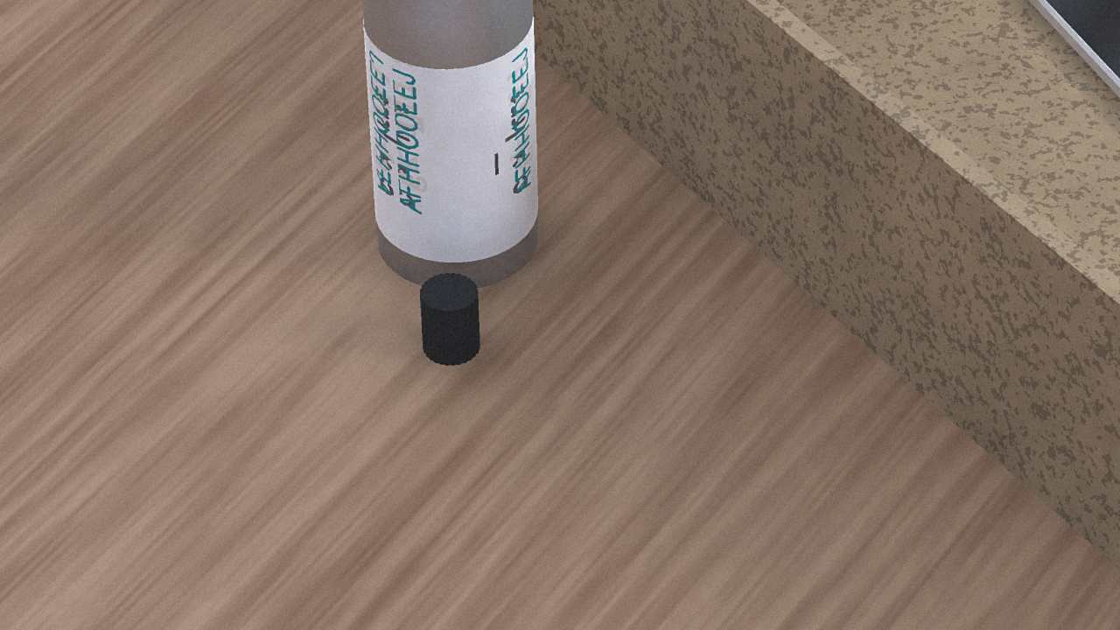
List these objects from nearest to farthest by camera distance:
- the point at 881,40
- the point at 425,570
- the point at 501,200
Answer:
the point at 425,570
the point at 501,200
the point at 881,40

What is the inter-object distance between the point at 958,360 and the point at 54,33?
45.2 centimetres

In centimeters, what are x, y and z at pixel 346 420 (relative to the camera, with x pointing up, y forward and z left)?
(-4.1, 144.3, 8.3)

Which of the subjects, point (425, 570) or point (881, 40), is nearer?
point (425, 570)

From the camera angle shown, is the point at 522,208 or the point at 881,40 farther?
the point at 881,40

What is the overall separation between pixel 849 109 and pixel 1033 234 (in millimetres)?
107

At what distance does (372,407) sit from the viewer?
144.9cm

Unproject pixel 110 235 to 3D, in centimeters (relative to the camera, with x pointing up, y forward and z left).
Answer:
(3.2, 152.7, 18.4)

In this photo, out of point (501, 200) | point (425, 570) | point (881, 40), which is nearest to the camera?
point (425, 570)

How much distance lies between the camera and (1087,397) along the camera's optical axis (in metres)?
1.349

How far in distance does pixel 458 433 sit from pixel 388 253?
0.338 ft

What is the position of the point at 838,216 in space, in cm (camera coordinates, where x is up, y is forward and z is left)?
(3.8, 144.9, -10.8)

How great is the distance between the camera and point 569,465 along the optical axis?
142.3 cm

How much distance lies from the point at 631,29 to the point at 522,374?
163 mm

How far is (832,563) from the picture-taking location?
138.2 centimetres

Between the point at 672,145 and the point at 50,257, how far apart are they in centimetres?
26.0

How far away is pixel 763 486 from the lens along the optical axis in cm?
141.3

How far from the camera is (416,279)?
1.500m

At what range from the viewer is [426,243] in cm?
148.5

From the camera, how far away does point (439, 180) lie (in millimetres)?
1461

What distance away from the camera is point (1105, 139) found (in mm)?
1559

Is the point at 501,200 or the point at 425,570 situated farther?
the point at 501,200

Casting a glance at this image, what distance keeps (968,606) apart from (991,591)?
0.012m
